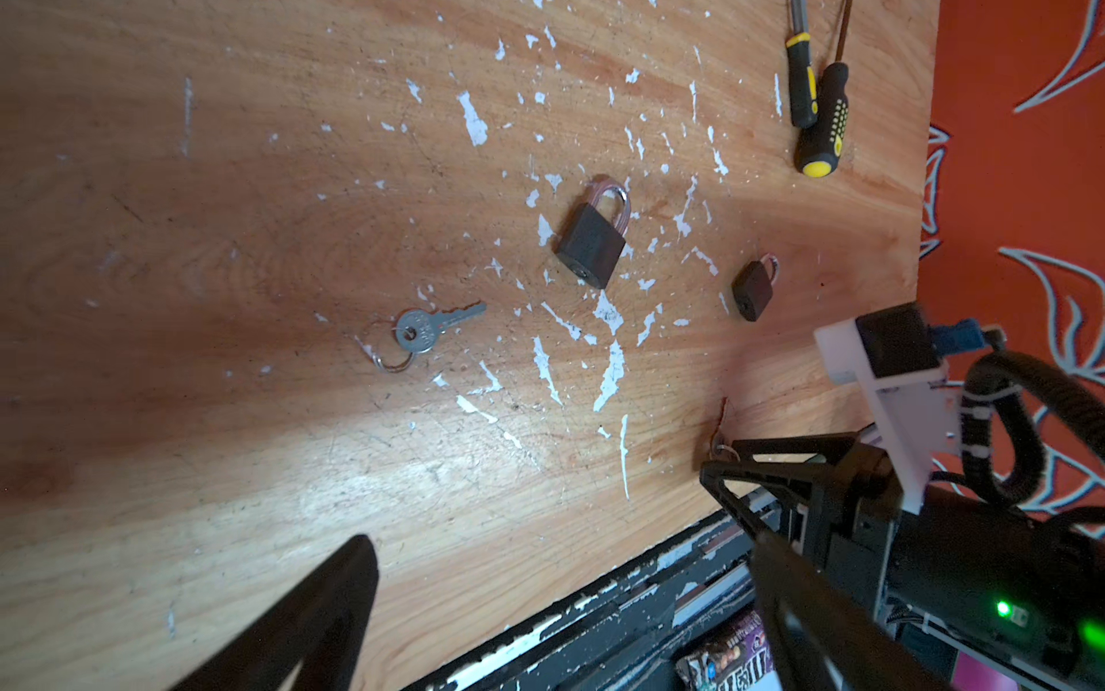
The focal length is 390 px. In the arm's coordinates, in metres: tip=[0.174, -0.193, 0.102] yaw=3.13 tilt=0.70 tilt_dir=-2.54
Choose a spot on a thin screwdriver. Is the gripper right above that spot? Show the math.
Thin screwdriver: at (800, 70)
Going straight down, the gripper lands at: (437, 440)
Error right in the picture ≈ 0.278 m
Error up in the picture ≈ 0.219 m
Picture right, in the arm's axes = (cos(yaw), sin(yaw)) = (cos(3.13), sin(3.13)) = (-1.000, 0.012)
Picture up, in the arm's axes = (-sin(yaw), cos(yaw)) = (-0.012, -1.000)
Move = error right * picture right + error up * picture up = 0.278 * (-1.000, 0.012) + 0.219 * (-0.012, -1.000) = (-0.281, -0.216) m
Target = tip + move = (0.174, -0.193) + (-0.281, -0.216) = (-0.107, -0.409) m
Distance to move = sqrt((-0.281)^2 + (-0.216)^2) = 0.354 m
Lined up (within 0.02 m)? 0.354 >= 0.02, so no
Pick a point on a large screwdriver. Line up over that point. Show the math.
Large screwdriver: at (819, 140)
Going straight down, the gripper lands at: (437, 440)
Error right in the picture ≈ 0.294 m
Error up in the picture ≈ 0.171 m
Picture right, in the arm's axes = (cos(yaw), sin(yaw)) = (cos(3.13), sin(3.13)) = (-1.000, 0.012)
Picture up, in the arm's axes = (-sin(yaw), cos(yaw)) = (-0.012, -1.000)
Move = error right * picture right + error up * picture up = 0.294 * (-1.000, 0.012) + 0.171 * (-0.012, -1.000) = (-0.296, -0.167) m
Target = tip + move = (0.174, -0.193) + (-0.296, -0.167) = (-0.122, -0.360) m
Distance to move = sqrt((-0.296)^2 + (-0.167)^2) = 0.340 m
Lined up to begin with (within 0.02 m)? 0.340 >= 0.02, so no
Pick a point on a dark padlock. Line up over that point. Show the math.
Dark padlock: at (754, 284)
Going straight down, the gripper lands at: (437, 440)
Error right in the picture ≈ 0.226 m
Error up in the picture ≈ 0.067 m
Picture right, in the arm's axes = (cos(yaw), sin(yaw)) = (cos(3.13), sin(3.13)) = (-1.000, 0.012)
Picture up, in the arm's axes = (-sin(yaw), cos(yaw)) = (-0.012, -1.000)
Move = error right * picture right + error up * picture up = 0.226 * (-1.000, 0.012) + 0.067 * (-0.012, -1.000) = (-0.227, -0.064) m
Target = tip + move = (0.174, -0.193) + (-0.227, -0.064) = (-0.053, -0.257) m
Distance to move = sqrt((-0.227)^2 + (-0.064)^2) = 0.236 m
Lined up to begin with (within 0.02 m)? 0.236 >= 0.02, so no
